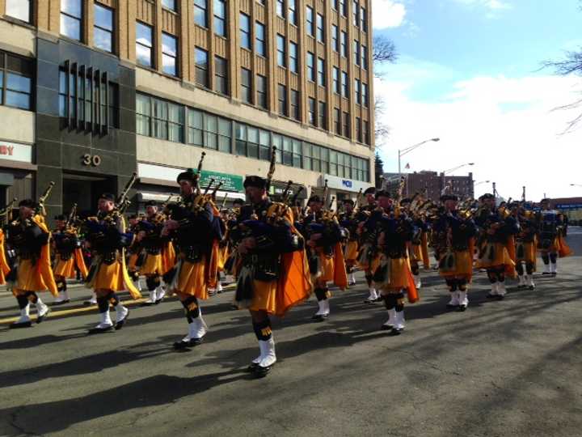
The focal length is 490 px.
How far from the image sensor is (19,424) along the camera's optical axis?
4.04 metres

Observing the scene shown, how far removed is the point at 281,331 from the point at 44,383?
134 inches

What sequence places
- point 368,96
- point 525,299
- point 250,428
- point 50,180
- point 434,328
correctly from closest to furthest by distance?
point 250,428 → point 434,328 → point 525,299 → point 50,180 → point 368,96

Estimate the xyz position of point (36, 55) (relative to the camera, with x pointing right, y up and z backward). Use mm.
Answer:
(-10025, 6423, -19219)

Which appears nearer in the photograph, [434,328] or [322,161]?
[434,328]

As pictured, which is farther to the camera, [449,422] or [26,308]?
[26,308]

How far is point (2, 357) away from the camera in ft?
19.9

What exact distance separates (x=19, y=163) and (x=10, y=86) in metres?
3.00

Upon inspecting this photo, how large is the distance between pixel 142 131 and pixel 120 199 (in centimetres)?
1628

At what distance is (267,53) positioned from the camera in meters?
32.1

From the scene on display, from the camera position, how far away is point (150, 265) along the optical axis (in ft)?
34.8

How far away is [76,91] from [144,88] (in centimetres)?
367

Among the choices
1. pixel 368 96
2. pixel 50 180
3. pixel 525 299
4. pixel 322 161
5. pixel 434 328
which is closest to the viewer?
pixel 434 328

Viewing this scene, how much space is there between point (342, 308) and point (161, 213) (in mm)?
4978

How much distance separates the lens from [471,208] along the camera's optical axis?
486 inches

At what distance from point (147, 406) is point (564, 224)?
14.9 meters

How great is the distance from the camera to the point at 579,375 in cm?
521

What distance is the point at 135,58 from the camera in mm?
23141

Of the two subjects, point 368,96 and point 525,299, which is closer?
point 525,299

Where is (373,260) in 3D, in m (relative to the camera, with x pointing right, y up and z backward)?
(1.54, -0.79, -9.07)

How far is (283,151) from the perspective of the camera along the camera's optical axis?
33.4 m

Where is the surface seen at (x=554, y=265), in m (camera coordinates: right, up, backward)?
(8.15, -1.44, -15.09)

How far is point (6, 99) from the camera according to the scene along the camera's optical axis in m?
18.3
